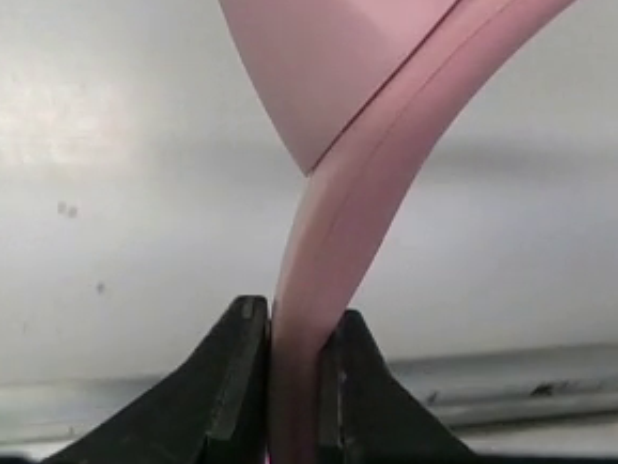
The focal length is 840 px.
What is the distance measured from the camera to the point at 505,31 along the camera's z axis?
0.101m

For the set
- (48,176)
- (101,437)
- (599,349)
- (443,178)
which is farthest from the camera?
(599,349)

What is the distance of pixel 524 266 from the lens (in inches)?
17.91

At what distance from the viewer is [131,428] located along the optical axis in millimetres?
89

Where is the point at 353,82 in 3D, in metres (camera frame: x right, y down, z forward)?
(0.006, -0.019, 0.107)

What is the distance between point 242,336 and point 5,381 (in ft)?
1.030

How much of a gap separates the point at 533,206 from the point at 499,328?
0.225 feet

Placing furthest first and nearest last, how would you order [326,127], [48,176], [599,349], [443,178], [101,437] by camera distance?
[599,349] → [443,178] → [48,176] → [326,127] → [101,437]

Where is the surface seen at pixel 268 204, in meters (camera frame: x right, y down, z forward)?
(-0.020, -0.014, 0.423)

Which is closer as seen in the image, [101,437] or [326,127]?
[101,437]

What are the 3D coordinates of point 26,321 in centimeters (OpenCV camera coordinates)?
(-13.3, 4.2, 40.1)

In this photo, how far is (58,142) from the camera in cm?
40.0

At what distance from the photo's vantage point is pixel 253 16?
4.58 inches

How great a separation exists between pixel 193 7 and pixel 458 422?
256 mm

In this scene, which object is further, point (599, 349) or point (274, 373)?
point (599, 349)

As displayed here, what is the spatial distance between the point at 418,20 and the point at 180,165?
31.9 centimetres

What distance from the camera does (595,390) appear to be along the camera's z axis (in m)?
0.474

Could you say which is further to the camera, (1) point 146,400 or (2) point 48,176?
(2) point 48,176

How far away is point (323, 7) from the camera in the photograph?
10.7 centimetres

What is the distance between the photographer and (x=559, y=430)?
1.504ft

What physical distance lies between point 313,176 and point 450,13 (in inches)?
1.12

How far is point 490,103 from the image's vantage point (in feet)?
1.462

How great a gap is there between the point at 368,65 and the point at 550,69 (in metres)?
0.374
